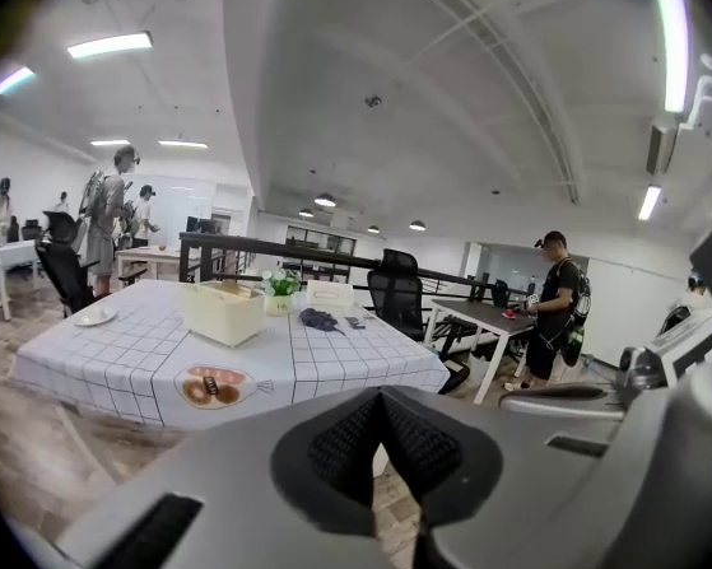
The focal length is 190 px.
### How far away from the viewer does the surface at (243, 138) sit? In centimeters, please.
168.8 centimeters

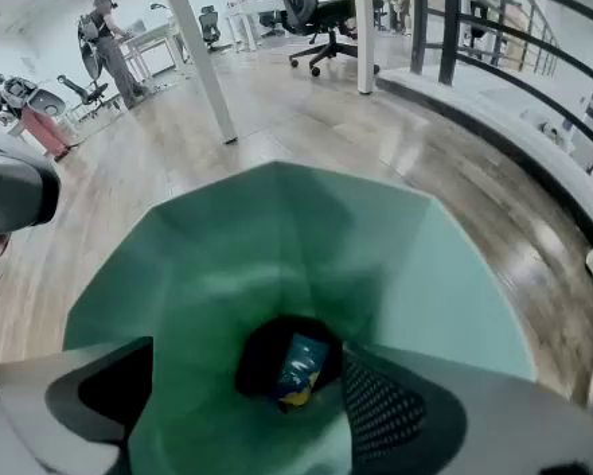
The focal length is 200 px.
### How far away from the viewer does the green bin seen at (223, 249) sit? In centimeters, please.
15.8 centimeters

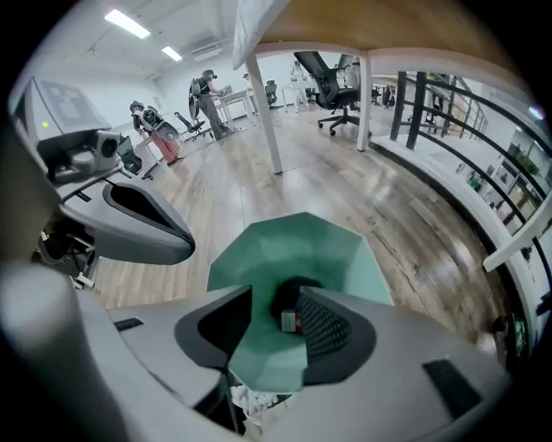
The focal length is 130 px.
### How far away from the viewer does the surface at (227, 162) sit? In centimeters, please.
117.7 centimeters

